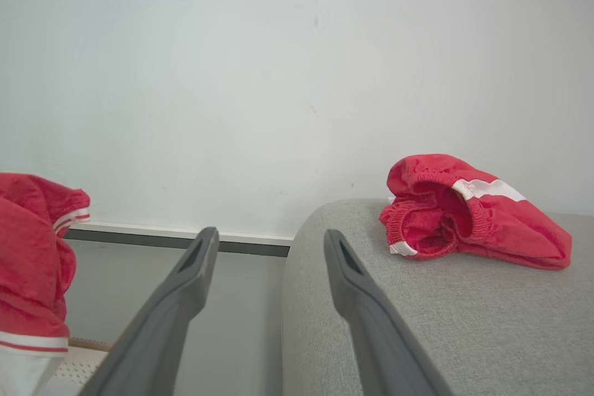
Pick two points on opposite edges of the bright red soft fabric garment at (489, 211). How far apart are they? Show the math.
True size ≈ 17.0 cm
Edge pixels: (391, 204), (546, 215)
Apparent size = √((546 - 391)² + (215 - 204)²) = 155 px
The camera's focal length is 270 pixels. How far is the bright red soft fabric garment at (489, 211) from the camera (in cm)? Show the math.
Depth = focal length · true size / apparent size = 270 · 17.0 / 155 = 29.6 cm
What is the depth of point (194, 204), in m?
0.733
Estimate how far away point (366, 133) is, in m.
0.622
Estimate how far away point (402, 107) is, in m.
0.588
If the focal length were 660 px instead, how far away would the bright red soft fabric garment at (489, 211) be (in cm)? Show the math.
Depth = focal length · true size / apparent size = 660 · 17.0 / 155 = 72.4 cm
